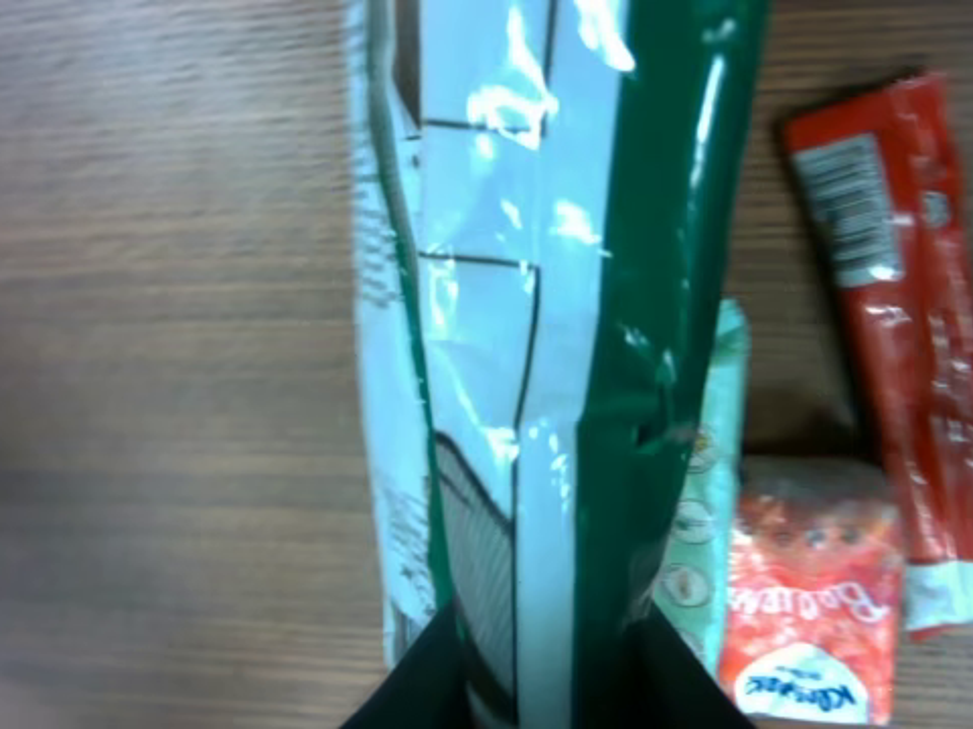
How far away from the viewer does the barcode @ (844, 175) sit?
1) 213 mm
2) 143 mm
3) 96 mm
2)
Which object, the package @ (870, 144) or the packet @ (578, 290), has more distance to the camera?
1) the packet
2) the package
2)
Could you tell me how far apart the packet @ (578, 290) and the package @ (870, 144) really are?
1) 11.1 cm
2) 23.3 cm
1)
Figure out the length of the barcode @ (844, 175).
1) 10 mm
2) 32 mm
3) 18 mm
2)
